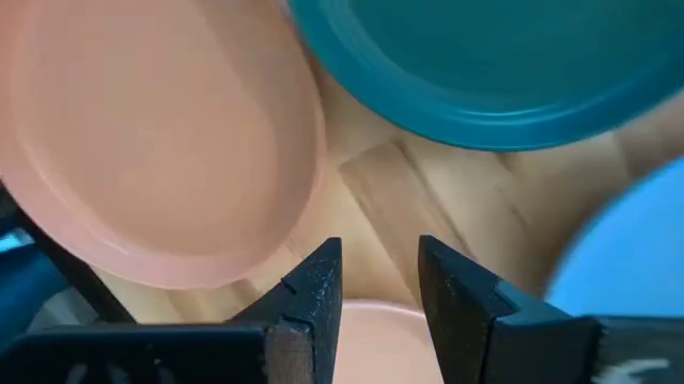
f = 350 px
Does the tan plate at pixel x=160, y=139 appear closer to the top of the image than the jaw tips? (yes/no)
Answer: Yes.
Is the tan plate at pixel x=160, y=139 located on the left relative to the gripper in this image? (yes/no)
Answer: Yes.
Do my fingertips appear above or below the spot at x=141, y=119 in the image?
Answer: Below.
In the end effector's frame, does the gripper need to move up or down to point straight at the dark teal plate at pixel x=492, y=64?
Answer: Up.
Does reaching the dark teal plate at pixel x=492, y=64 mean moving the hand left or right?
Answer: Right.
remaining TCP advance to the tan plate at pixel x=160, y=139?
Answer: About 102 millimeters.
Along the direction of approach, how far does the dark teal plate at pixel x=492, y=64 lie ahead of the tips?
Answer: About 71 millimeters.
